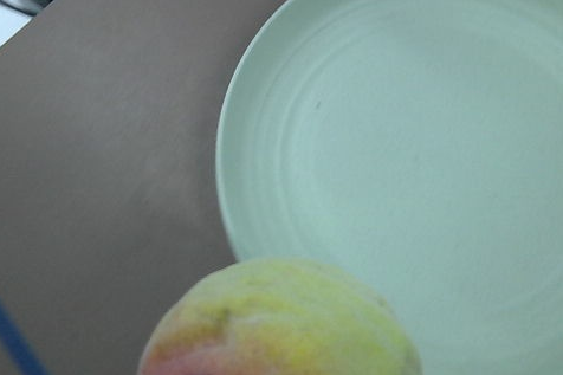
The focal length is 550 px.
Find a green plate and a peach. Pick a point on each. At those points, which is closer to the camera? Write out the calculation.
Green plate: at (415, 136), depth ~ 29.6 cm
Peach: at (273, 335), depth ~ 13.7 cm
Compare the depths: 13.7 < 29.6
Closer: peach
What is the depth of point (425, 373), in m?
0.236
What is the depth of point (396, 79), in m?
0.308
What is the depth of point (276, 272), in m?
0.157
